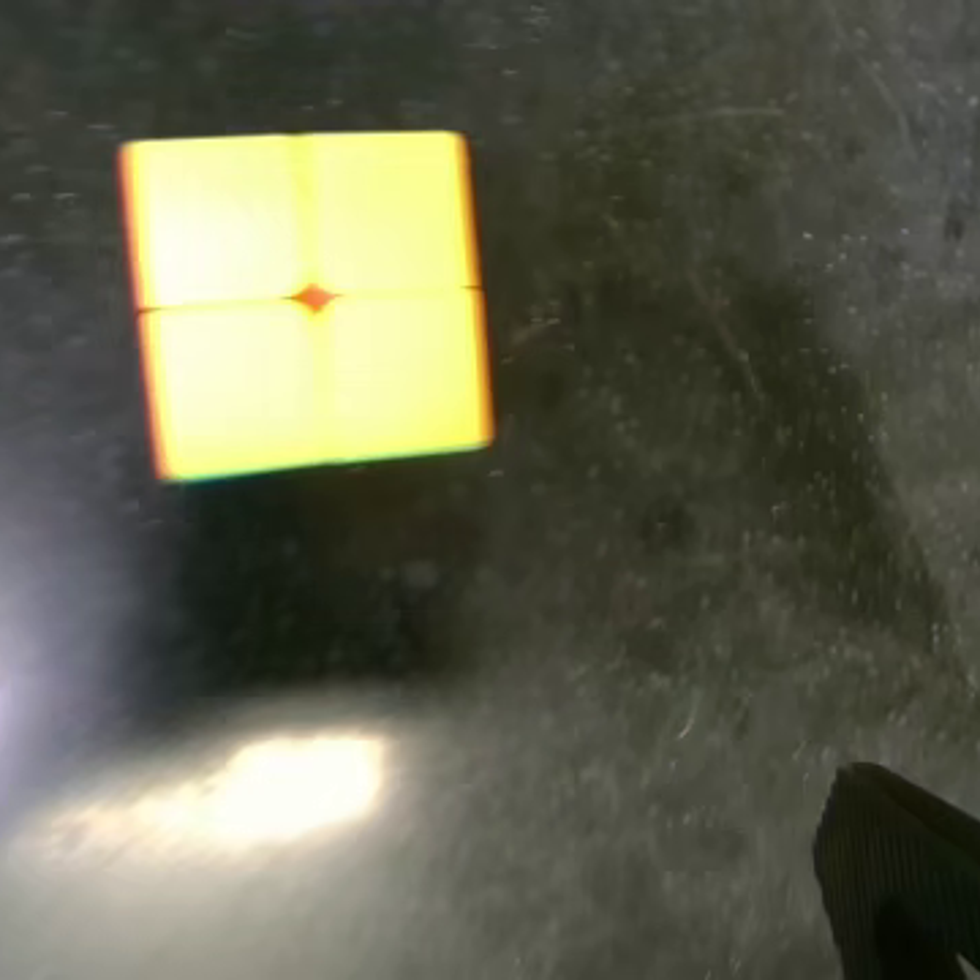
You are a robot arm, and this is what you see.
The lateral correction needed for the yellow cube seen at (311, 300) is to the left.
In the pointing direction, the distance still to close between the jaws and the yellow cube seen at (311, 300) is 0.056 m.
